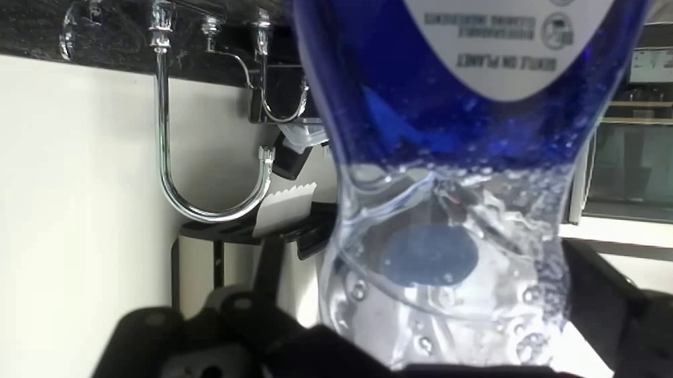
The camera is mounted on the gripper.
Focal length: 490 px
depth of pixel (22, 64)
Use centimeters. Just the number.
53.3

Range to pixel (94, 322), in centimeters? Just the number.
65.8

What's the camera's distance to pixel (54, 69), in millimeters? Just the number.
569

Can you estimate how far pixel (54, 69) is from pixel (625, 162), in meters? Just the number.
6.103

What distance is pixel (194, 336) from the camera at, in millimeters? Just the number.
110

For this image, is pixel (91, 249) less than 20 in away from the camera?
No.

